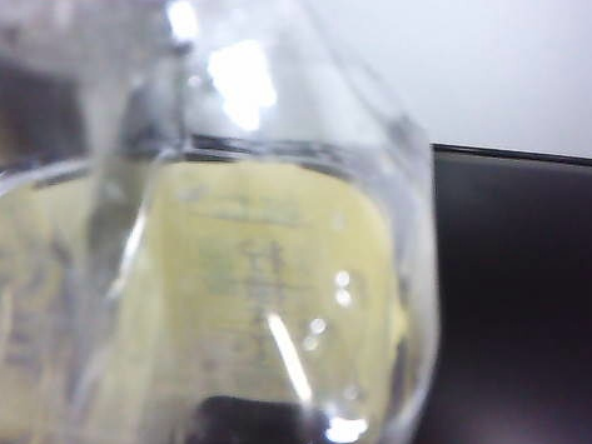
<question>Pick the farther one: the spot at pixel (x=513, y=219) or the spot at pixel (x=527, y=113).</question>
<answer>spot at pixel (x=527, y=113)</answer>
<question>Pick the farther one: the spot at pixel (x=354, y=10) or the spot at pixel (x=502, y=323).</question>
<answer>spot at pixel (x=354, y=10)</answer>
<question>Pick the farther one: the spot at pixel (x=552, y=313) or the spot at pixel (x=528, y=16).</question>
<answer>spot at pixel (x=528, y=16)</answer>
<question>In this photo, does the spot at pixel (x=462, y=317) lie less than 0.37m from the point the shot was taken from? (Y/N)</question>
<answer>Y</answer>
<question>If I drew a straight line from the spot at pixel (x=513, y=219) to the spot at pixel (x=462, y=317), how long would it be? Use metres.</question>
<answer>0.042</answer>
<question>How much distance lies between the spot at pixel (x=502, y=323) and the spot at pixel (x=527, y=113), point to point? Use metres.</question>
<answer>0.165</answer>
